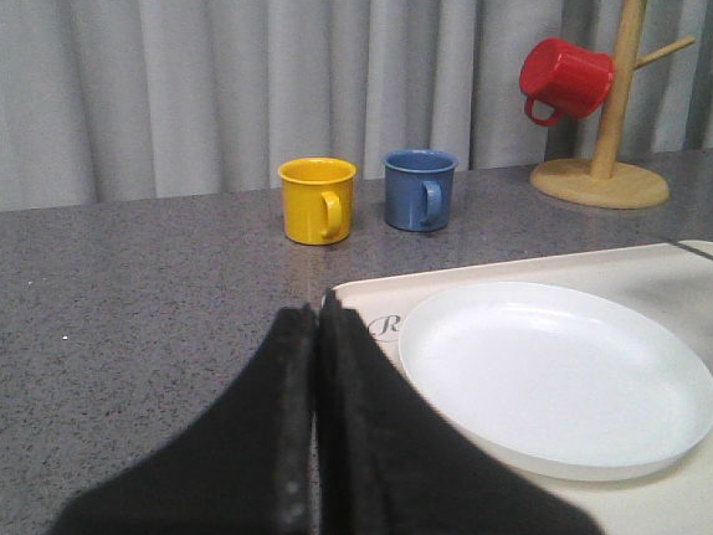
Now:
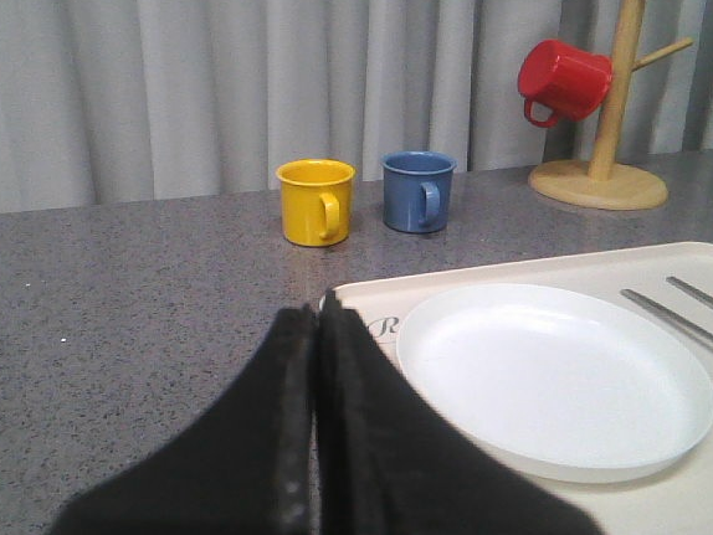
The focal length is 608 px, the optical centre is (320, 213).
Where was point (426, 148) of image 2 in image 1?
[428, 146]
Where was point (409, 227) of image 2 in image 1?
[410, 226]
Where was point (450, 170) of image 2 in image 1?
[451, 169]
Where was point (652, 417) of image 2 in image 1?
[654, 416]
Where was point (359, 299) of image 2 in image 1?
[360, 298]
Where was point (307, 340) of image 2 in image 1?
on the gripper
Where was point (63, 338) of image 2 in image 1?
[65, 336]
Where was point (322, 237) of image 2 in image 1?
[323, 236]
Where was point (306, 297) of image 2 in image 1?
[307, 295]
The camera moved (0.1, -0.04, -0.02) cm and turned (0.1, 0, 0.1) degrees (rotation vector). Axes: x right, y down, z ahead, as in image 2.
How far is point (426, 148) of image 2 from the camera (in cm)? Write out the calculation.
Same point in image 1: (428, 146)
Lens distortion: small
Corrected for the turn = (428, 146) rotated by (-0.1, 0, -0.1) degrees = (428, 147)
Disparity in x = 428 - 426 = 2 px, too small to triangulate
Depth by eye ≈ 80.5 cm
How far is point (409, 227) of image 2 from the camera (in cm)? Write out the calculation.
Same point in image 1: (410, 226)
Lens distortion: small
Corrected for the turn = (410, 226) rotated by (-0.1, 0, -0.1) degrees = (410, 227)
Disparity in x = 410 - 409 = 1 px, too small to triangulate
Depth by eye ≈ 62.4 cm
